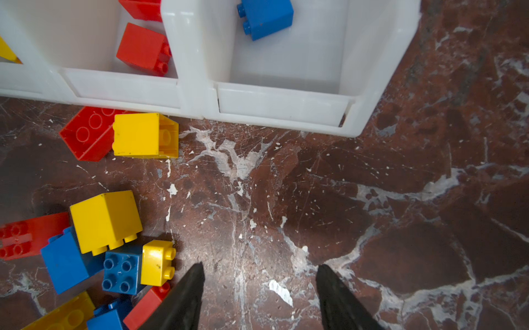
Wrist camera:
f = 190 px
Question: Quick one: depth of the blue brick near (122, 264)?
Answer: 16 cm

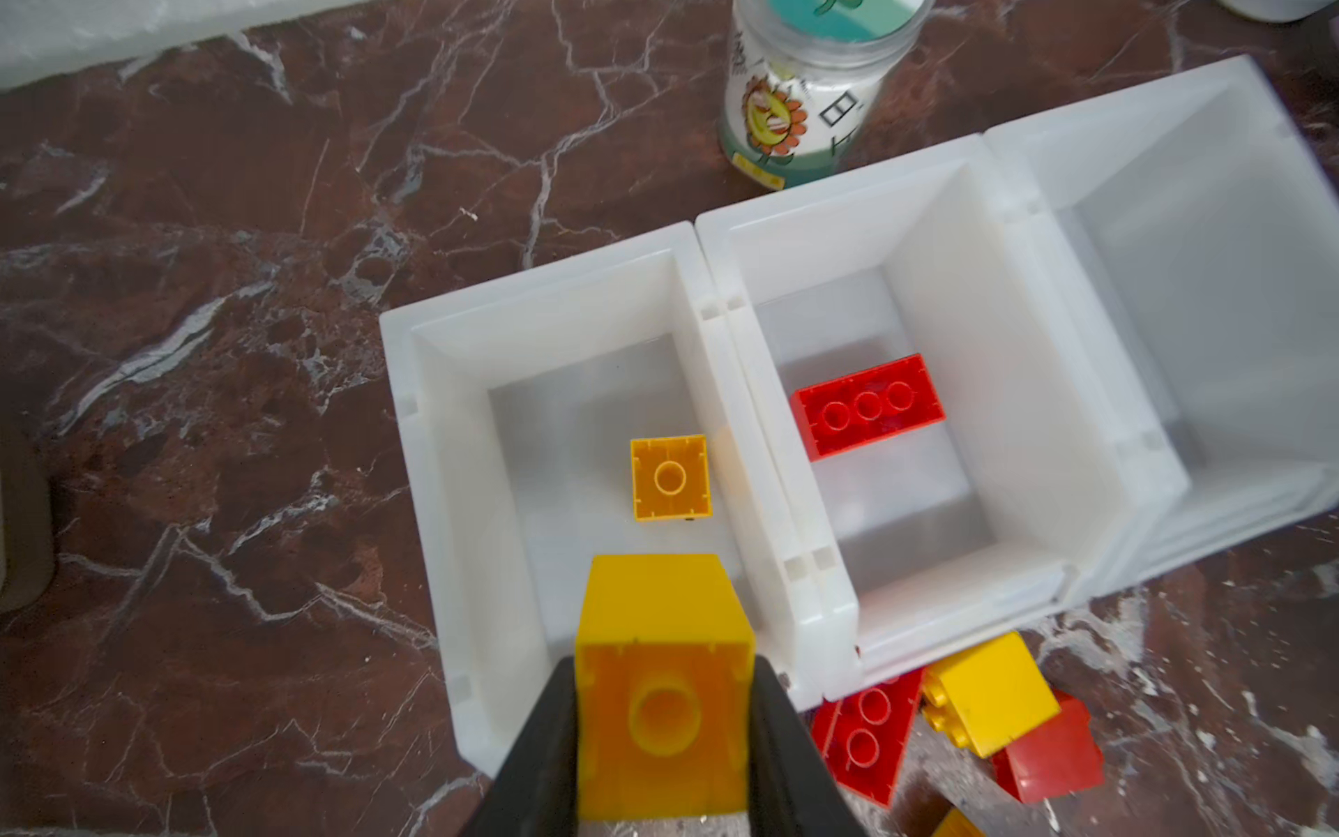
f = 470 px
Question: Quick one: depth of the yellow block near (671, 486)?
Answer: 20 cm

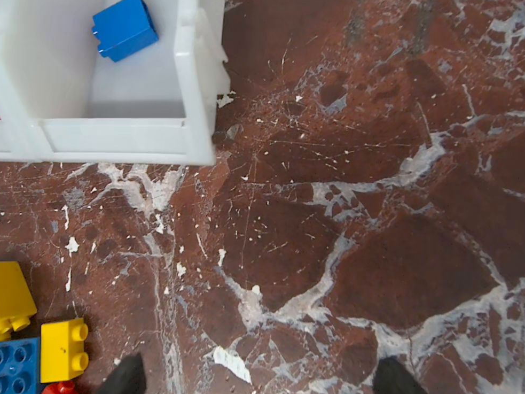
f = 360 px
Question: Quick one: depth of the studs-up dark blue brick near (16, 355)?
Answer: 22 cm

